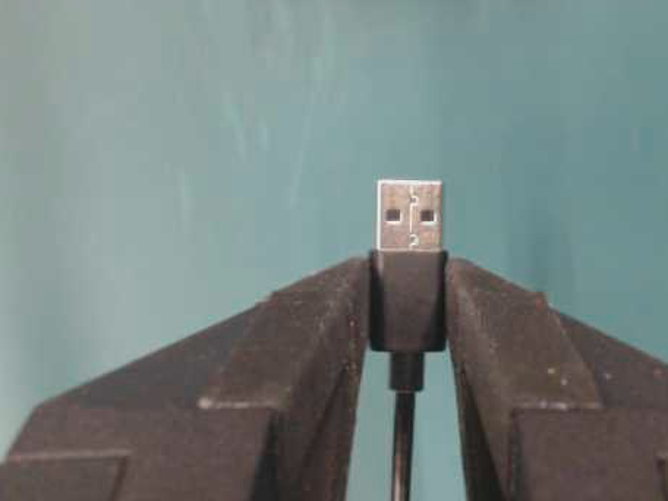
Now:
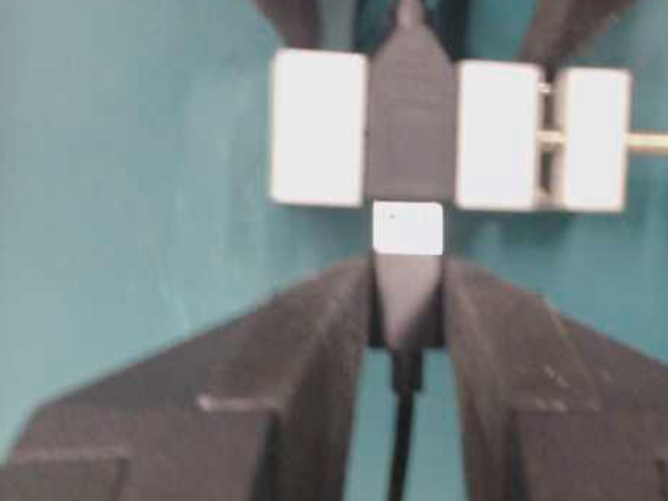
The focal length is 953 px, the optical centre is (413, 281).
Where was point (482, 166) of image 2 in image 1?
out of view
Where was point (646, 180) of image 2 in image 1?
out of view
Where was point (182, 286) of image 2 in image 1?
[220, 49]
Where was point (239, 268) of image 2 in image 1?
[268, 23]
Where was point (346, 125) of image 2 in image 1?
out of view
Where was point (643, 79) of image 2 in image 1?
out of view
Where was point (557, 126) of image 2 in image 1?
out of view
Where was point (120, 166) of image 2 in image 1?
out of view
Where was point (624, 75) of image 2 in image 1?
out of view
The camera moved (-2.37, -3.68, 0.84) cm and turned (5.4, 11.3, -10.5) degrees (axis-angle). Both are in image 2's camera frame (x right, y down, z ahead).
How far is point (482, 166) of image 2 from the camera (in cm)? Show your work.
In image 1: out of view, so can't triangulate
Depth ≈ 14.6 cm
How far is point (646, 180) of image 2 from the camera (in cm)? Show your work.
In image 1: out of view, so can't triangulate
Depth ≈ 18.5 cm
